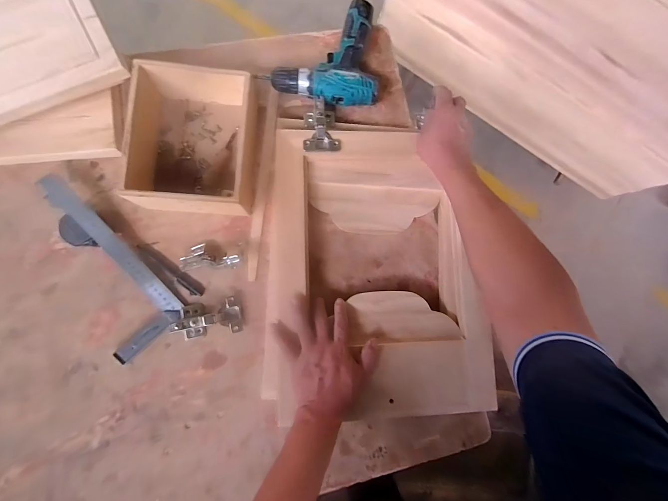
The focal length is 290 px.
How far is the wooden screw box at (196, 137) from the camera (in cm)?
46.6
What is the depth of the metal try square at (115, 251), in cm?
45.5
